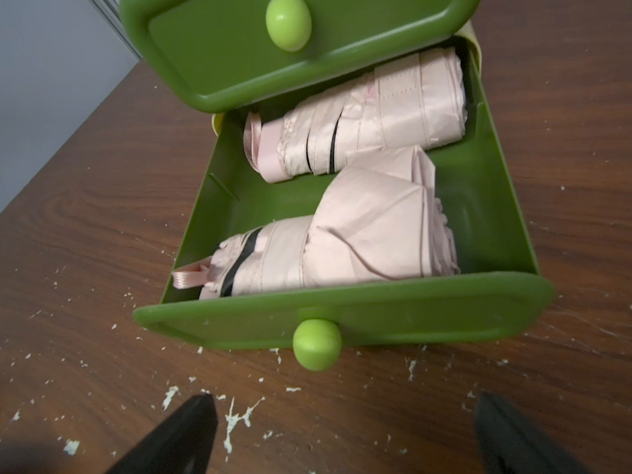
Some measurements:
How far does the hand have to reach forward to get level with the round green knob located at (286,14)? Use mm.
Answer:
118 mm from the fingertips.
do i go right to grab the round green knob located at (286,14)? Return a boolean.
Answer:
false
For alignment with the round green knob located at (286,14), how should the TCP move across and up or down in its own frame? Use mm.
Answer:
Move the gripper 22 mm left and 121 mm up.
